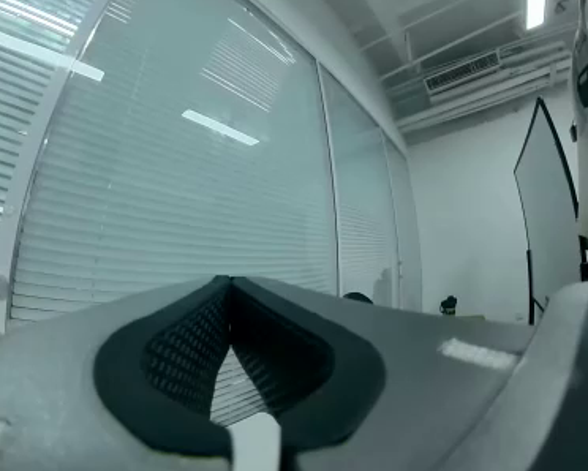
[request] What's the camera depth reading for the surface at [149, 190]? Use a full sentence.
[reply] From where the picture was taken, the surface at [149, 190] is about 45 cm away.
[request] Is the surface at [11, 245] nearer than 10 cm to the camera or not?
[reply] no
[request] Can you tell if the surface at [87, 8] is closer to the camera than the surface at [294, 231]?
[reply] yes
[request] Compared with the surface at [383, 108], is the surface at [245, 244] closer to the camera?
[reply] yes
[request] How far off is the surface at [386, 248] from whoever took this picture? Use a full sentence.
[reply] Along the camera's viewing axis, the surface at [386, 248] is 168 cm out.
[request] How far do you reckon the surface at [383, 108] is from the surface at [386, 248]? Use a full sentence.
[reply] The vector from the surface at [383, 108] to the surface at [386, 248] has a length of 154 cm.
